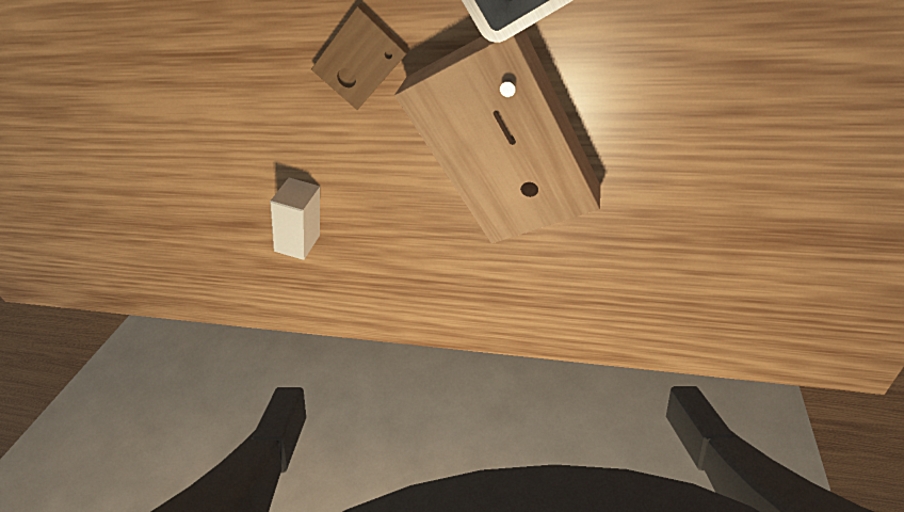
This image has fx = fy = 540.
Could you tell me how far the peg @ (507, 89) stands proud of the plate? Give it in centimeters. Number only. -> 0.8
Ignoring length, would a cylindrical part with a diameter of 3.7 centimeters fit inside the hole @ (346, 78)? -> no
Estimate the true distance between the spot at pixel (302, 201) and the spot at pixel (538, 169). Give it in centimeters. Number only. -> 23.8
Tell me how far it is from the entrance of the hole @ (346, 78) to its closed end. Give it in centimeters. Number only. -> 0.5
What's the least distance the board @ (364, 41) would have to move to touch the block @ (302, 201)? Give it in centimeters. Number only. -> 10.8
